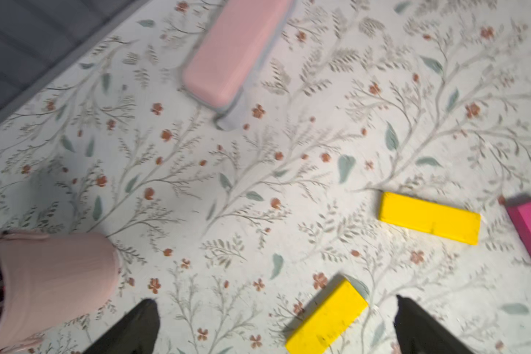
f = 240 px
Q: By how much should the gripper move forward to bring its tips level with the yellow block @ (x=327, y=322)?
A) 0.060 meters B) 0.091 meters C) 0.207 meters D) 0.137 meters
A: B
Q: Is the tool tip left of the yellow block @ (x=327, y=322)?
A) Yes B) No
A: A
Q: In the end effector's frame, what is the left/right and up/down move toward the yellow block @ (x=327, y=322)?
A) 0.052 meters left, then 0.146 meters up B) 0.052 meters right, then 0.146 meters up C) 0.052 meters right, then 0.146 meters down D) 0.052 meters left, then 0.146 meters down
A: C
